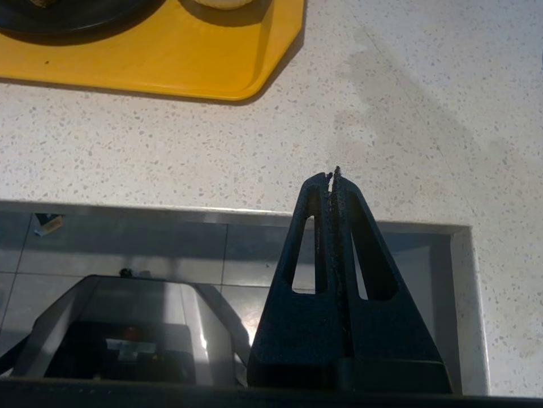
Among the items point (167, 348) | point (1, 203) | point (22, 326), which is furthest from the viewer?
point (22, 326)

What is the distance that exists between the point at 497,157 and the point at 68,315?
0.92 meters

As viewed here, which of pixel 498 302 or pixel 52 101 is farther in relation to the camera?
pixel 52 101

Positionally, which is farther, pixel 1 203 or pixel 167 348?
pixel 167 348

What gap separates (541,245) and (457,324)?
0.09 m

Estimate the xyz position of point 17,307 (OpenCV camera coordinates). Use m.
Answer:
(-0.750, 0.306, 1.109)

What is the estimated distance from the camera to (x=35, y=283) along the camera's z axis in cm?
113.2

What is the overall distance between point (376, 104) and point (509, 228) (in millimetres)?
149

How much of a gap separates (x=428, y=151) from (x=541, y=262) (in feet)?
0.41

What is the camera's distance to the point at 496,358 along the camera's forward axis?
0.25 meters

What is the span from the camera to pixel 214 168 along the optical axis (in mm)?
295

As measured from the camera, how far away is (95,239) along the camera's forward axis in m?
1.17

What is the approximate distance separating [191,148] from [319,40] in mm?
153

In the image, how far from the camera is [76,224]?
118.9cm

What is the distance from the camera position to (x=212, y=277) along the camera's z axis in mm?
1133

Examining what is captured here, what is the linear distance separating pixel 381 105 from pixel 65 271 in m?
1.14

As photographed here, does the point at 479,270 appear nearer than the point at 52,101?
Yes

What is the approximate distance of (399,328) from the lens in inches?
3.01

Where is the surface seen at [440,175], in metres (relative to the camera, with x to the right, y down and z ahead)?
(0.140, -0.023, 0.291)

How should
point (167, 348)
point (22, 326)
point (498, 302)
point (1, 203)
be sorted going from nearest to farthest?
point (498, 302)
point (1, 203)
point (167, 348)
point (22, 326)

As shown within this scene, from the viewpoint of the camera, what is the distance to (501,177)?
29.1cm

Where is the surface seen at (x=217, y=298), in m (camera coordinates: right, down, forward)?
(-0.162, 0.285, 1.098)

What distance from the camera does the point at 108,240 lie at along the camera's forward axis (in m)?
1.17
